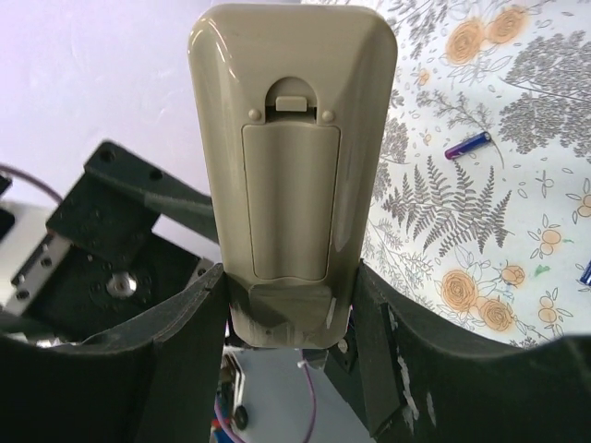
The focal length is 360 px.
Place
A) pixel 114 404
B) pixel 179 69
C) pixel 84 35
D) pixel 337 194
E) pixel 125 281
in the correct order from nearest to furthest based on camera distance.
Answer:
1. pixel 114 404
2. pixel 337 194
3. pixel 125 281
4. pixel 84 35
5. pixel 179 69

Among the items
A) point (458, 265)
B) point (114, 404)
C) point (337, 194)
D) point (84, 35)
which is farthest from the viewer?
point (84, 35)

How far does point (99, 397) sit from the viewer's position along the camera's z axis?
5.4 centimetres

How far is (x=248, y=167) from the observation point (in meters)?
0.097

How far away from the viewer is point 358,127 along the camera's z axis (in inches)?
3.64

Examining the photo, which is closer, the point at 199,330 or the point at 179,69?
the point at 199,330

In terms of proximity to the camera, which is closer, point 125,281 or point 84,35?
point 125,281

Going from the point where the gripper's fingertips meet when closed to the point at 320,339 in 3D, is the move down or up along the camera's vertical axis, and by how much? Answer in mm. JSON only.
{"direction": "down", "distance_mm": 26}

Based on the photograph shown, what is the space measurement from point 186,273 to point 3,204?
110 millimetres

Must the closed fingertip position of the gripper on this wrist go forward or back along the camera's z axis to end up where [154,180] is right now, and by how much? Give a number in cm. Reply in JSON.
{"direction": "forward", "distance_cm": 5.0}

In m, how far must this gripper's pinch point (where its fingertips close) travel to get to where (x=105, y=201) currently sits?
0.125

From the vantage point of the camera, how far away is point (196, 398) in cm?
9.8

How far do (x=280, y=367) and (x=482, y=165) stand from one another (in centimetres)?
52.5

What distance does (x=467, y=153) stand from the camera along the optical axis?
1.114ft

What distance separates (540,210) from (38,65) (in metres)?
0.663

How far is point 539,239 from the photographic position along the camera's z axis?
283 millimetres

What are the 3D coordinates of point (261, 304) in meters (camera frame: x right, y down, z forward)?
(-0.012, 0.029, 0.133)

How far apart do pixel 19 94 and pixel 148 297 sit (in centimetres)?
51.2

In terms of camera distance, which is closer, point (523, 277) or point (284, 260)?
point (284, 260)

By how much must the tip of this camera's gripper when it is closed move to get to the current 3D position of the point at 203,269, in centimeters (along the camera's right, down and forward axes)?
(-5.8, 0.9, 8.3)

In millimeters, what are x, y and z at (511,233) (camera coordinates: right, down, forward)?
(181, 6, 303)

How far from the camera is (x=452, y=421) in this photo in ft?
0.201

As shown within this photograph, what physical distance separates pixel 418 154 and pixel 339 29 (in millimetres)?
337

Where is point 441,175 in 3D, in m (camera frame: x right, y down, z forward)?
(0.147, -0.050, 0.365)

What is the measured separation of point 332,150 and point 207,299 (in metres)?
0.057

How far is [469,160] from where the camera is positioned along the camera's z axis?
33.8cm

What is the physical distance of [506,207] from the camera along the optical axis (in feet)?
1.007
